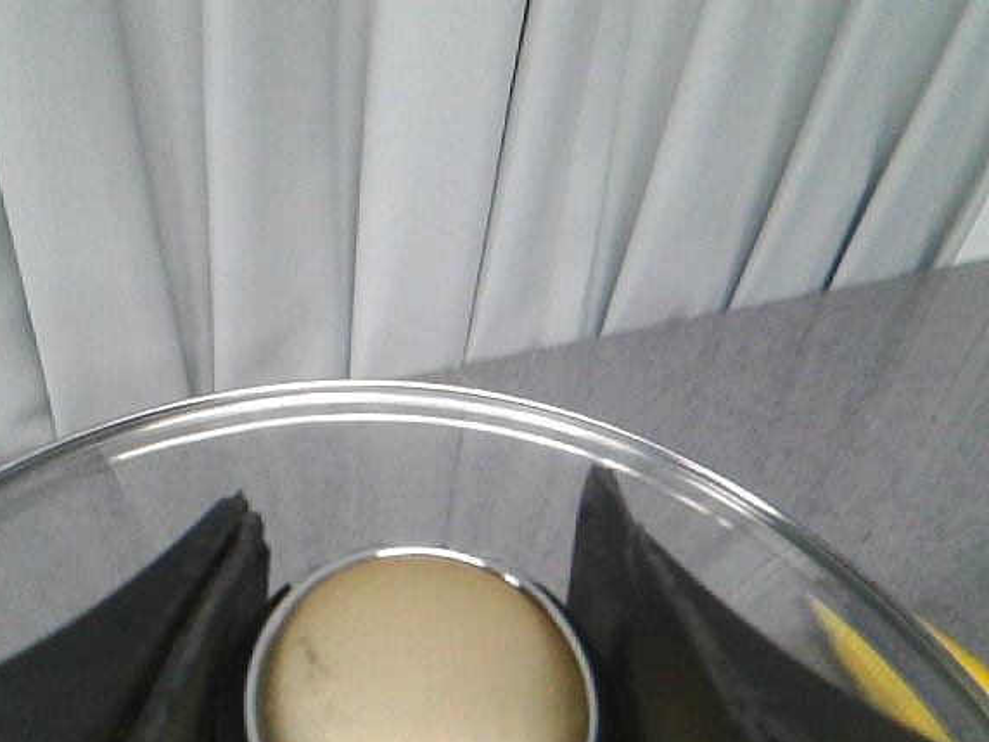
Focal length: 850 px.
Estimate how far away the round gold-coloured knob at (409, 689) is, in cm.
9.4
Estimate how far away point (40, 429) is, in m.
0.51
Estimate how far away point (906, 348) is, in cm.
72.2
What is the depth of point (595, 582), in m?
0.11
